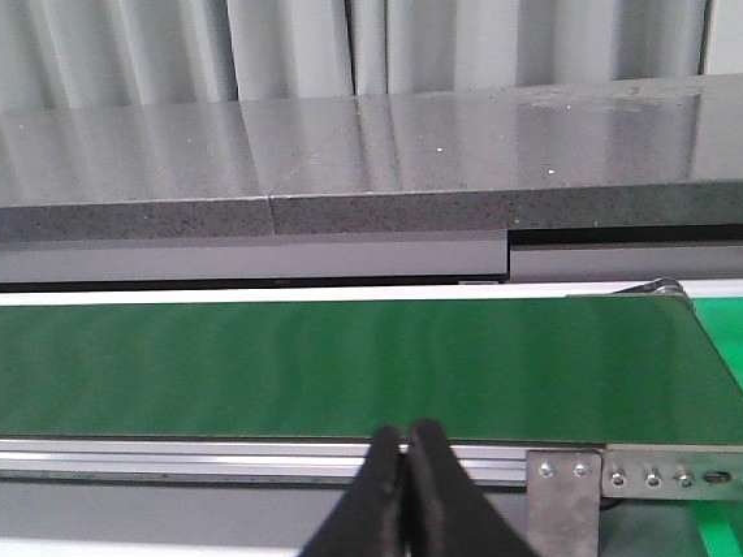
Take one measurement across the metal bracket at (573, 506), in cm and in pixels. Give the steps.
True size ~ 3.2 cm
Edge pixels: (527, 506), (599, 506)
Size in the image = 599 - 527 = 72 px
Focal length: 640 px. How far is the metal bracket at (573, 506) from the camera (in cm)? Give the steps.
Depth = focal length * true size / size in the image = 640 * 3.2 / 72 = 28.4 cm
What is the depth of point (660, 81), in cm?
103.2
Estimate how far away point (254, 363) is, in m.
0.37
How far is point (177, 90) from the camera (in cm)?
120.6
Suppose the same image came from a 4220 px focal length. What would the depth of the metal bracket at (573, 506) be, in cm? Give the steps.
Depth = focal length * true size / size in the image = 4220 * 3.2 / 72 = 187.6 cm
